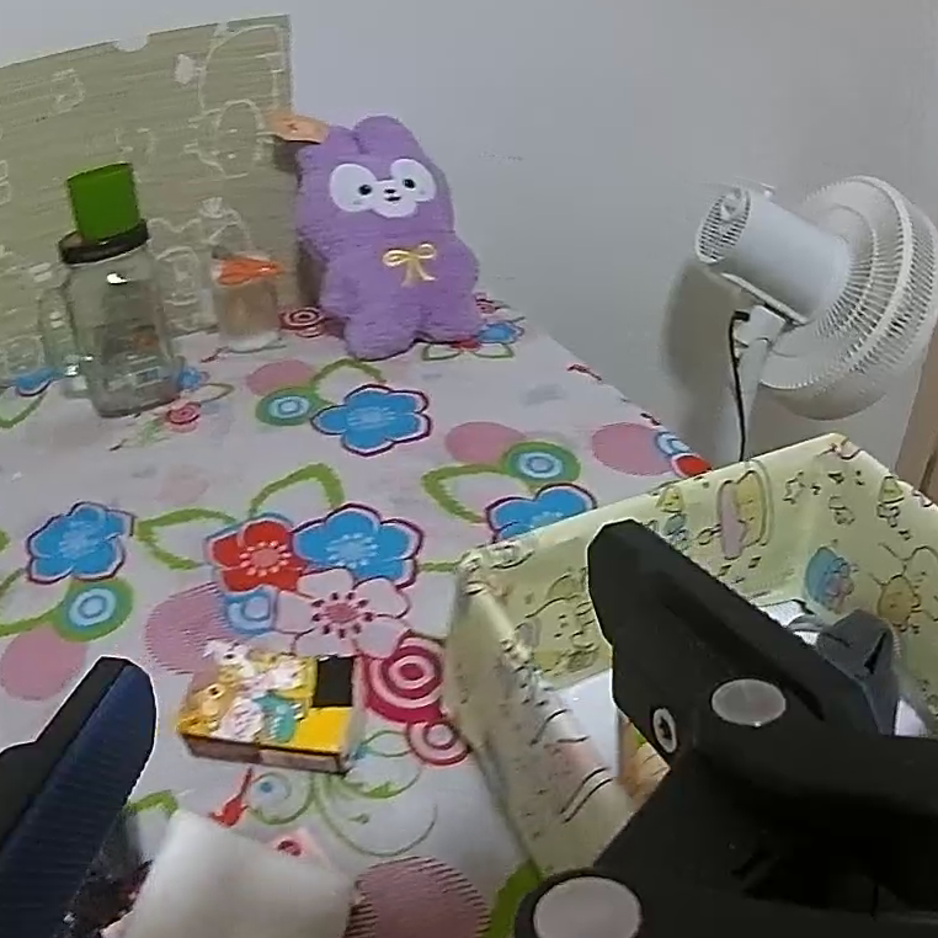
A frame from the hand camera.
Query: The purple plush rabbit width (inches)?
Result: About 4.7 in, judging by the image.
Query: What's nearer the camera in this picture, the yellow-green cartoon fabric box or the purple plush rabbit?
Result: Going with the yellow-green cartoon fabric box.
